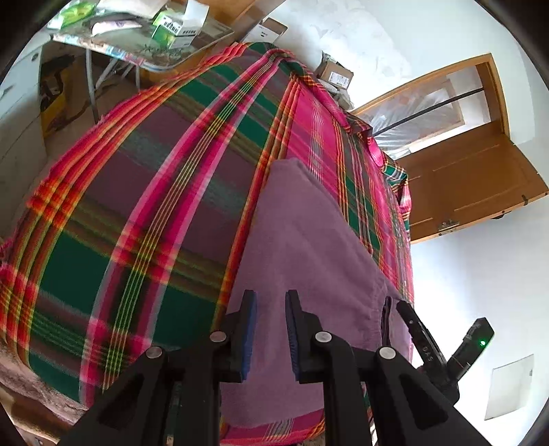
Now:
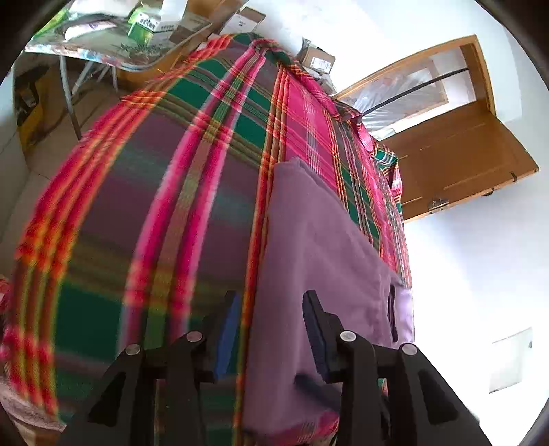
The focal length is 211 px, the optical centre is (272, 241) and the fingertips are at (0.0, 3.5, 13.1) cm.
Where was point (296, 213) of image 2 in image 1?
[285, 206]
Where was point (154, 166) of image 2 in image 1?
[158, 150]
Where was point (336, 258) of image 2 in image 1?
[326, 258]
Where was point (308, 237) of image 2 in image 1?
[297, 233]
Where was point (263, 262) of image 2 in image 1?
[246, 247]
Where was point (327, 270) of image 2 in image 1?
[315, 269]
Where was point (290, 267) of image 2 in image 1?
[274, 258]
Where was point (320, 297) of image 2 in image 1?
[301, 297]
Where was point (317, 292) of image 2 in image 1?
[299, 291]
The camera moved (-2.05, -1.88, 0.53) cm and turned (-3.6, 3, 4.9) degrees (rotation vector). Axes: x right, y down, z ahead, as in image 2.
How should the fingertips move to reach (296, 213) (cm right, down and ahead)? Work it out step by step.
Match in image 1: (285, 206)
Lens distortion: small
Without the rotation = (285, 206) rotated by (3.6, -3, -4.9) degrees = (270, 192)
Parallax in x = 270 - 296 = -26 px
Pixels from centre = 270 - 272 = -2 px
Depth = (focal length × move right - pixels from centre × move ahead) / parallax = (211 × (-2.05) - (-2) × 0.53) / (-26) = (-432.55 - (-1.06)) / (-26) = -431.49 / (-26) = 16.6 cm
Right of the camera = (x - centre x) × depth / focal length = (296 - 272) × 16.6 / 211 = 1.9 cm
Down from the camera = (y - centre y) × depth / focal length = (213 - 241) × 16.6 / 211 = -2.2 cm
Offset = (right, down, depth) - fingertips = (1.9, -2.2, 16.6) - (0.0, 3.5, 13.1) = (1.9, -5.7, 3.5) cm
Is that point where the fingertips would close? no
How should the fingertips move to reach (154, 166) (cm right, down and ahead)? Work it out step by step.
Match in image 1: (158, 150)
Lens distortion: too large to triangulate
Depth by eye ≈ 11.6 cm
Right of the camera ≈ -7.6 cm
Down from the camera ≈ -4.9 cm
Offset = (right, down, depth) - fingertips = (-7.6, -4.9, 11.6) - (0.0, 3.5, 13.1) = (-7.6, -8.4, -1.5) cm
Is that point where the fingertips would close? no
